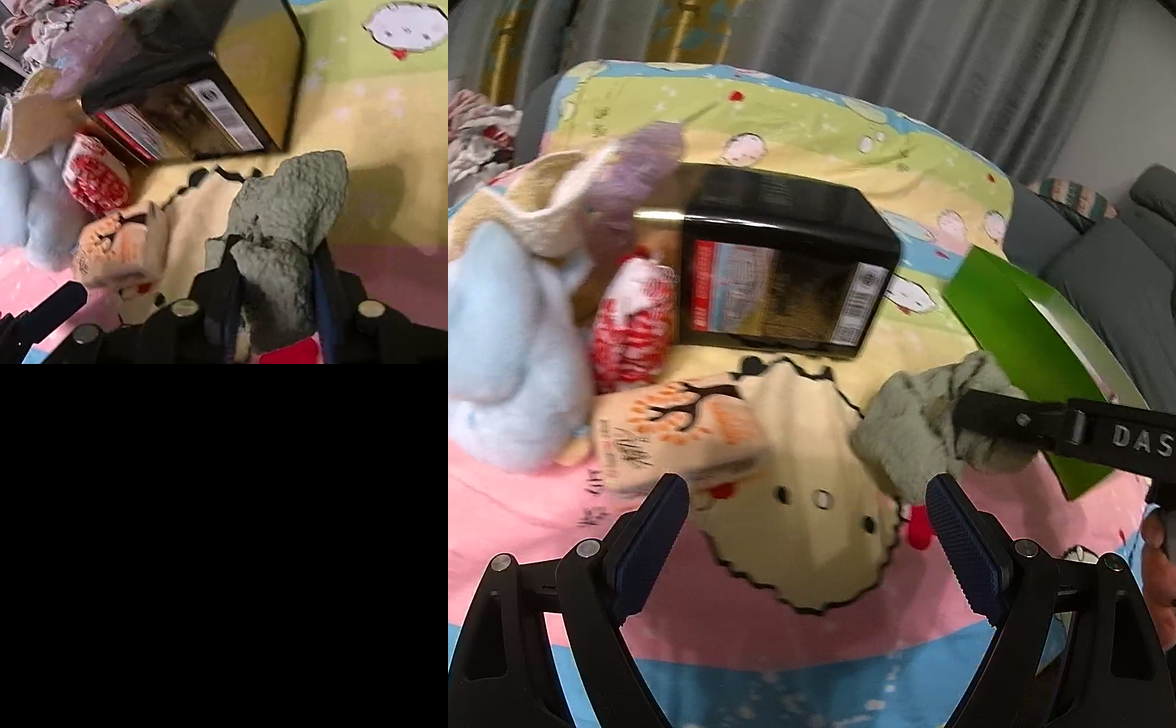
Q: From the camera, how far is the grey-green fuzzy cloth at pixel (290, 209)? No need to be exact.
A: 11 cm.
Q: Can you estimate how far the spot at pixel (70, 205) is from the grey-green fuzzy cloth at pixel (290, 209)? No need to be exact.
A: Roughly 20 cm.
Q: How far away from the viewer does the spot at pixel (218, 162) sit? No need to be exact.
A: Roughly 24 cm.
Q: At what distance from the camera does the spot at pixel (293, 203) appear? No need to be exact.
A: 11 cm or so.
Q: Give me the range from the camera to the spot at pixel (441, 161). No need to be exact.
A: Looks like 16 cm.
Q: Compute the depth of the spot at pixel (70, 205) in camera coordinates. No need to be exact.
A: 24 cm or so.
